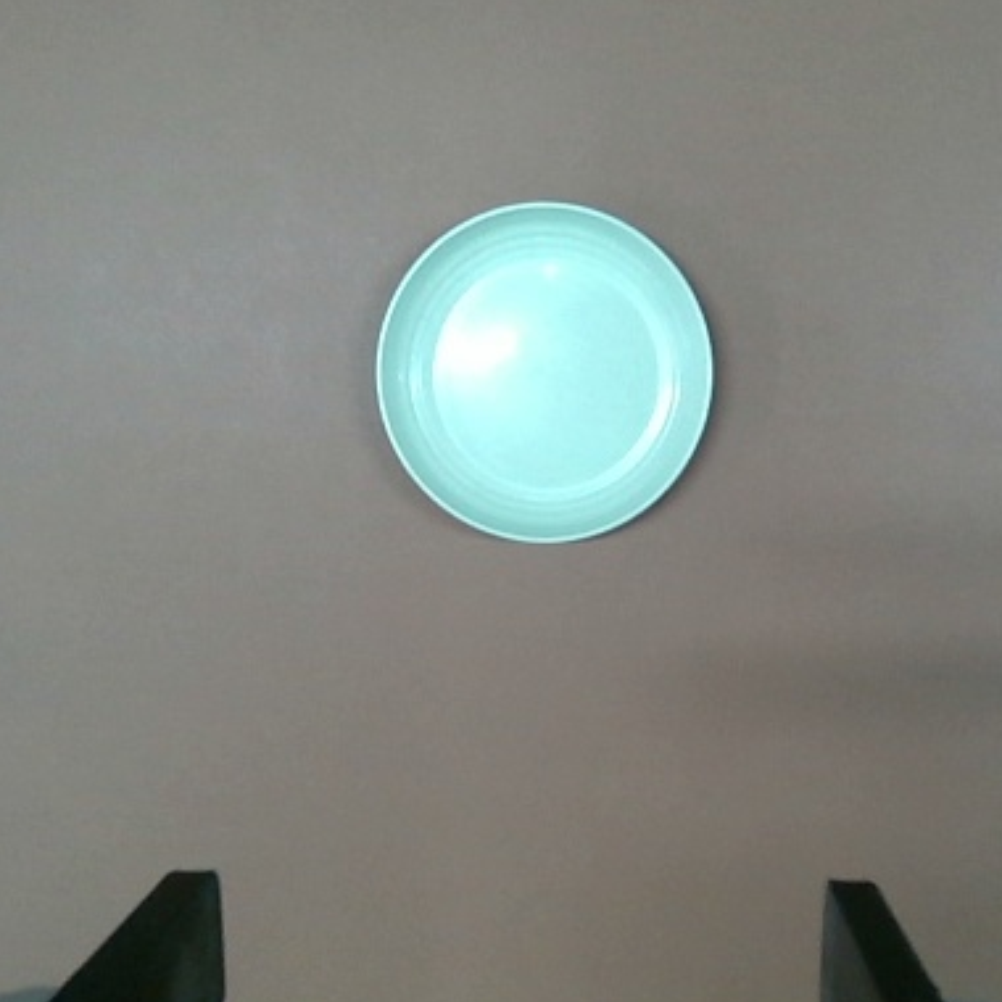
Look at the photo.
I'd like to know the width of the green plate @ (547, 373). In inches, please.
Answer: 7.9 in
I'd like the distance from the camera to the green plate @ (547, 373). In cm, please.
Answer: 62.4 cm
